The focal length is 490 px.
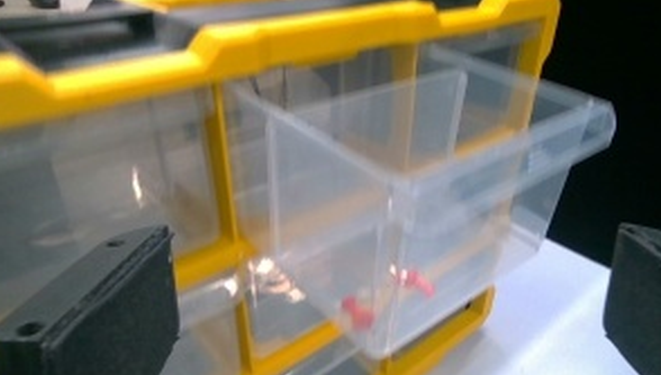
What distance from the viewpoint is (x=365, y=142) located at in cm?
22.4

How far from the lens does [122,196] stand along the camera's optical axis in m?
0.199

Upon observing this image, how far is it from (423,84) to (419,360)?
0.272 meters

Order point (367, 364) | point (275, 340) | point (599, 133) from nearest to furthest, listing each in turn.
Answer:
point (599, 133)
point (275, 340)
point (367, 364)

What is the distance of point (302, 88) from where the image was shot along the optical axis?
0.249 m

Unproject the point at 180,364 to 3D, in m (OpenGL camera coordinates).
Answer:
(-0.078, -0.093, -0.251)

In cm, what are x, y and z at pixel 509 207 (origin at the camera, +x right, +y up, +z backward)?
(7.2, -0.8, -19.4)

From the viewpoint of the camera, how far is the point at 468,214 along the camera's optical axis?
151mm

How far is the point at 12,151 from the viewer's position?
16.1 cm

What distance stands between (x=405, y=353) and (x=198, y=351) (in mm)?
221

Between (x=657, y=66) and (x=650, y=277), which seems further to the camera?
(x=657, y=66)

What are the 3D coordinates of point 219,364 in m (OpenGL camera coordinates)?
(-0.063, -0.100, -0.271)

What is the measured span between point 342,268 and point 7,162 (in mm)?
118

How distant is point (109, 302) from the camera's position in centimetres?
7.1

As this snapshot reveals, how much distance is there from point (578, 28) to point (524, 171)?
90.7 centimetres

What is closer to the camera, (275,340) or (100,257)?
(100,257)

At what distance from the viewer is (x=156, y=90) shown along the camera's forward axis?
0.597 feet

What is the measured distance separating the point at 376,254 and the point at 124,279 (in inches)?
3.86

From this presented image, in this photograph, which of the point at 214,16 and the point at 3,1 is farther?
the point at 3,1

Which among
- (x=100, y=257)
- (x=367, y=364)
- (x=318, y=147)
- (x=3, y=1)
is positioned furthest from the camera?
(x=3, y=1)

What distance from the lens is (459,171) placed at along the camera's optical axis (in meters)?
0.147

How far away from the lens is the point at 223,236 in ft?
0.792

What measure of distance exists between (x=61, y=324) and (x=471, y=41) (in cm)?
28.0
